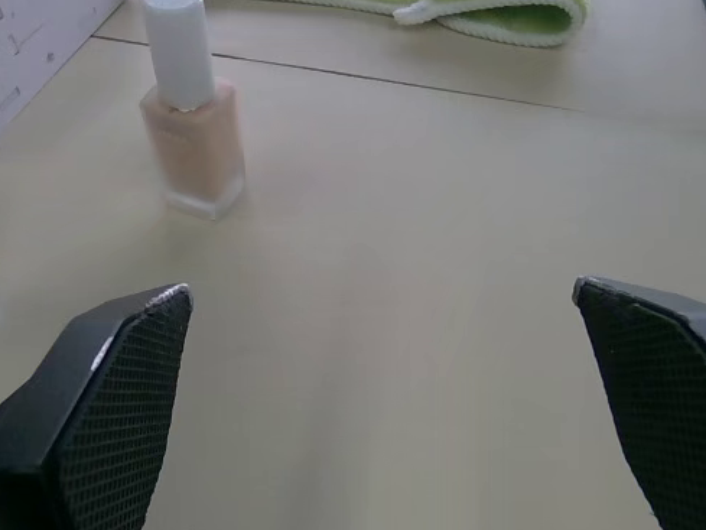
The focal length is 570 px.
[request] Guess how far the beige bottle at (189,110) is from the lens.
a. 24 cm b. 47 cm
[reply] a
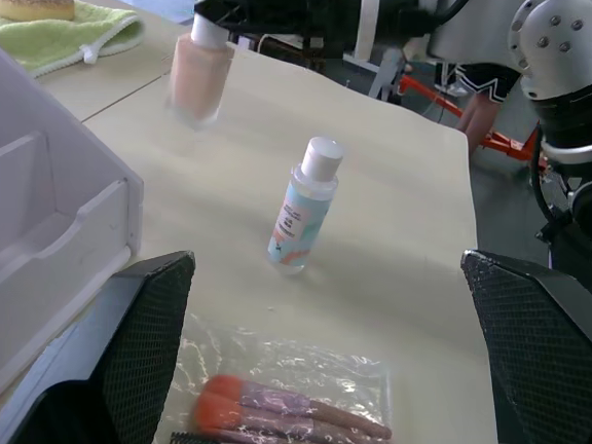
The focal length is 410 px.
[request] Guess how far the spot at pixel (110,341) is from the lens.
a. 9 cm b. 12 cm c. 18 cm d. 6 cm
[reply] d
